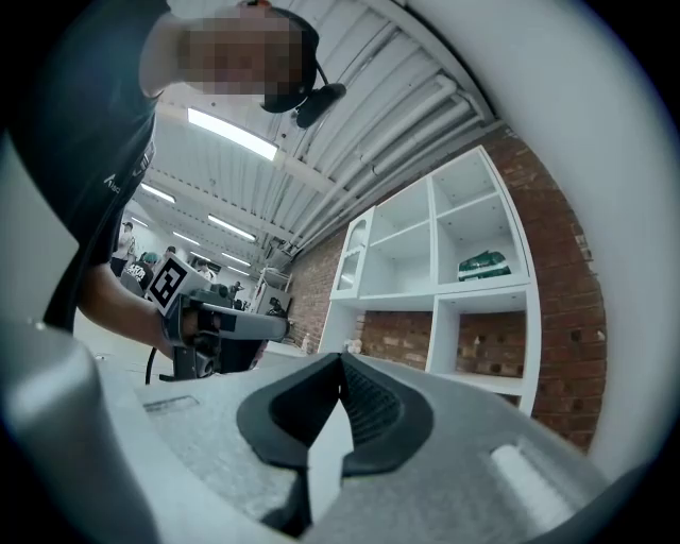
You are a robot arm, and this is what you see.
**Question:** How far does the spot at pixel (318, 171) lie from the point of view of this shot (centimetres)? Just the number.
**Answer:** 199.6

**Question:** Does the spot at pixel (479, 256) sit beyond the 70cm mark from the camera? (Y/N)
**Answer:** N

**Question:** Is the spot at pixel (473, 346) located more distant from the camera compared to the spot at pixel (355, 205)? (Y/N)
**Answer:** N

**Question:** distance from camera to the spot at pixel (257, 320) (centimetres)? Just the number.
**Answer:** 17.5

**Question:** how about the spot at pixel (285, 249), is it farther than 840cm from the camera
(Y/N)
**Answer:** N

**Question:** Determine the distance from the spot at pixel (473, 346) to the spot at pixel (470, 367). Use centimetres. Just the number.
**Answer:** 8.7

**Question:** In the actual world, the spot at pixel (285, 249) is how far from the spot at pixel (355, 205) (centimetres)? Just the number.
**Answer:** 229.0

**Question:** Work out how far the spot at pixel (470, 367) is from the camera's viewpoint. Use centimetres. Just the number.
**Answer:** 50.7

